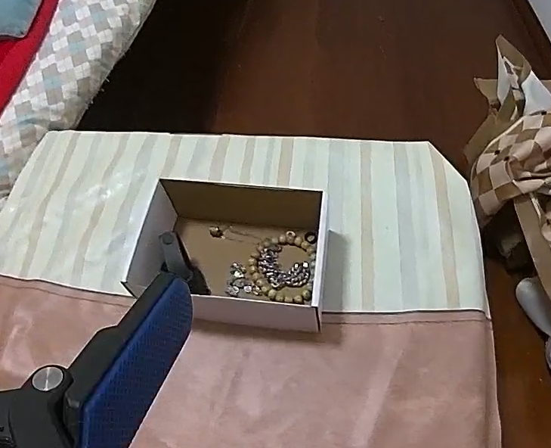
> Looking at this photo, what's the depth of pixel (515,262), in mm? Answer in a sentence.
Along the camera's viewing axis, pixel (515,262) is 853 mm out.
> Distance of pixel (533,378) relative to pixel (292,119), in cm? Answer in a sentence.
The direct distance between pixel (292,119) and pixel (533,378) works out to 85.2 cm.
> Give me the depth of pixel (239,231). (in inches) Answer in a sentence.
Measured from the camera, pixel (239,231) is 20.2 in away.
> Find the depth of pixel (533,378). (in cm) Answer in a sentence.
Seen from the camera, pixel (533,378) lies at a depth of 77.1 cm.
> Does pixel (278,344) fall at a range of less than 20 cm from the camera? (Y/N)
N
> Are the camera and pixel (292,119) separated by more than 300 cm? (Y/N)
N
